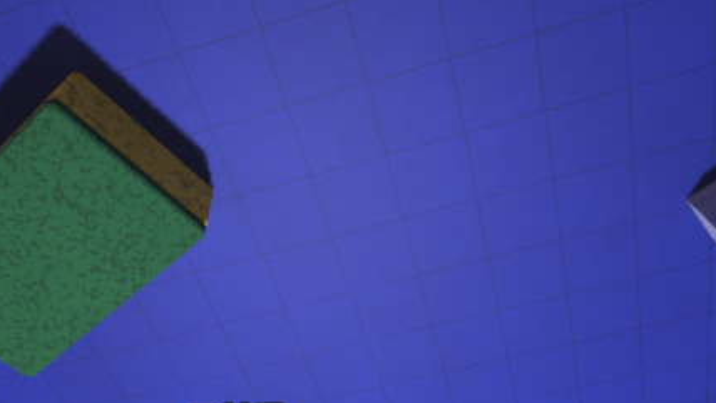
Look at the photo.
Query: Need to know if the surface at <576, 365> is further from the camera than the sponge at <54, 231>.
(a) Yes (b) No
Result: a
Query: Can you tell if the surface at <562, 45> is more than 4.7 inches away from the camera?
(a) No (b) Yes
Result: b
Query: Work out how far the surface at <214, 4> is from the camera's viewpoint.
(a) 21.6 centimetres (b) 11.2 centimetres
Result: a
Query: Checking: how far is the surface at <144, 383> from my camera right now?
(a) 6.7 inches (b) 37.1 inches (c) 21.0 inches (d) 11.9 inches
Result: d
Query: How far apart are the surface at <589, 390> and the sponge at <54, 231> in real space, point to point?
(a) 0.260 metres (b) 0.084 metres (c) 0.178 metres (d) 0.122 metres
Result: a
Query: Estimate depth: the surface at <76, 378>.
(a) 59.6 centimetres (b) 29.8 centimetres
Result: b
